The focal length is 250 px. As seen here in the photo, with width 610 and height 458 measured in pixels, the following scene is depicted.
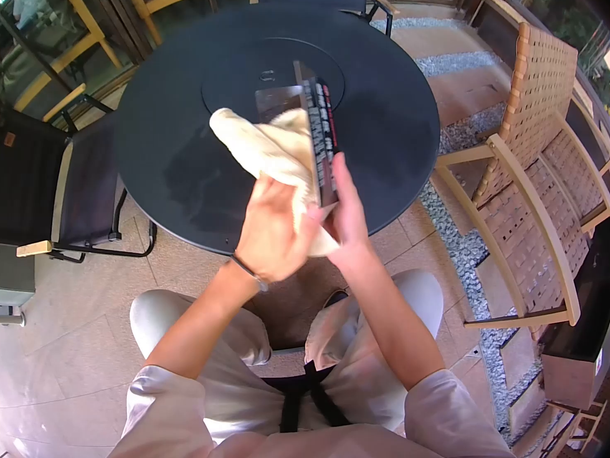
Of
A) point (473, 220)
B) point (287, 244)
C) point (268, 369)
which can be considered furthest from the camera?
point (268, 369)

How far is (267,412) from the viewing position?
1.216 feet

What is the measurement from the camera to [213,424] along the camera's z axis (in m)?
0.317

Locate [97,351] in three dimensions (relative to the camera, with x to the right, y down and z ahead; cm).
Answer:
(-87.7, 54.0, 71.8)

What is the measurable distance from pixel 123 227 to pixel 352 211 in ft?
3.117

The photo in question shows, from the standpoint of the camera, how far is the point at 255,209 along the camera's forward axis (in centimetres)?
28.4

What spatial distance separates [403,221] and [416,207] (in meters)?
0.090

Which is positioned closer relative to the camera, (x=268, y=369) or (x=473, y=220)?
(x=473, y=220)

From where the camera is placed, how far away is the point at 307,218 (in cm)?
25.3

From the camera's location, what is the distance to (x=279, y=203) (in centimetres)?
26.5

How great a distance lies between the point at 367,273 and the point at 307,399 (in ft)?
1.072

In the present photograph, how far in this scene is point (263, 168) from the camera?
0.260 meters

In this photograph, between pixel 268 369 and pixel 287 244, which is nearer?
pixel 287 244

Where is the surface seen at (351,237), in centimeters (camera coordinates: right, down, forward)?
(5.3, 0.9, 28.6)

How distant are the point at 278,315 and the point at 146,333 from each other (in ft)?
1.949

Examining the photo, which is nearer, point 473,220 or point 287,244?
point 287,244

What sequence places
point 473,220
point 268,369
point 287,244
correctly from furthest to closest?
point 268,369
point 473,220
point 287,244

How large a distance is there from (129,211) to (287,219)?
36.22 inches

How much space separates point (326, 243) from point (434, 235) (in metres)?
0.811

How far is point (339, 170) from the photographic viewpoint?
0.266 meters

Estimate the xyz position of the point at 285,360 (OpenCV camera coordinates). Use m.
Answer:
(-0.057, 0.454, 0.789)

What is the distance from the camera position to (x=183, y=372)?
10.51 inches

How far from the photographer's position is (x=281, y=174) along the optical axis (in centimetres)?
24.6
